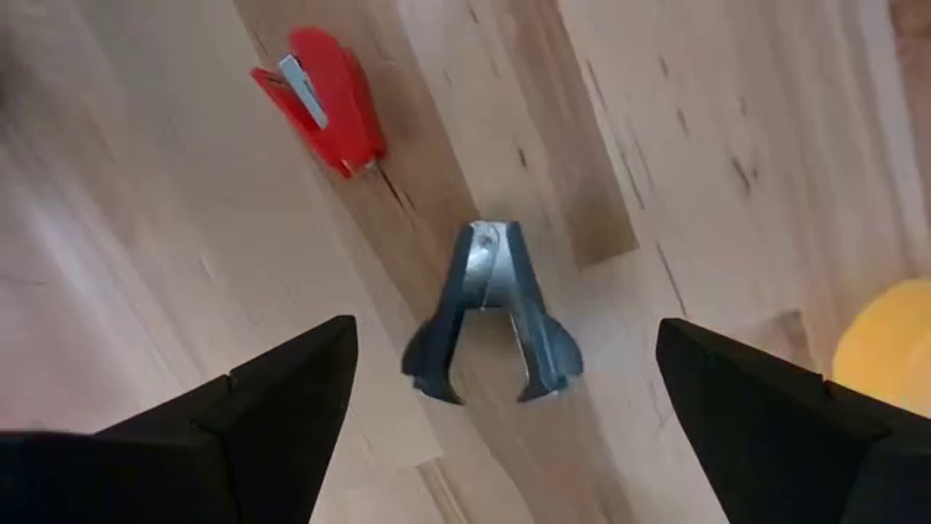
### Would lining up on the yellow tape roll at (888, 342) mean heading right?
yes

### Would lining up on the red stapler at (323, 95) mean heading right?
no

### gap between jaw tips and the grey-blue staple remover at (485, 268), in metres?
Distance is 0.038 metres.

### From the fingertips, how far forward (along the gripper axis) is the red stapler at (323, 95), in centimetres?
4.4 centimetres or so.

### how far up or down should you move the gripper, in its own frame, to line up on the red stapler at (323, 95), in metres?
Go 0.055 metres up.

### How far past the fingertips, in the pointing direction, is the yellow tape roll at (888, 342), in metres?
Close to 0.033 metres.

